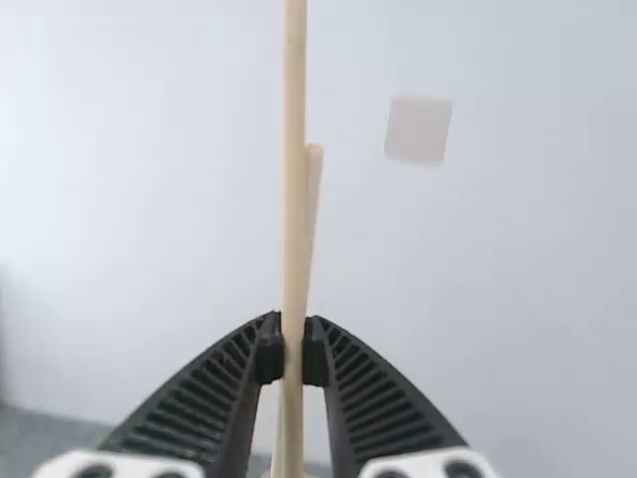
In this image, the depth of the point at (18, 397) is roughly 60.0 cm.
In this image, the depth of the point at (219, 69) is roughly 45.0 cm.
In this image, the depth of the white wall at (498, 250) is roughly 44.0 cm.
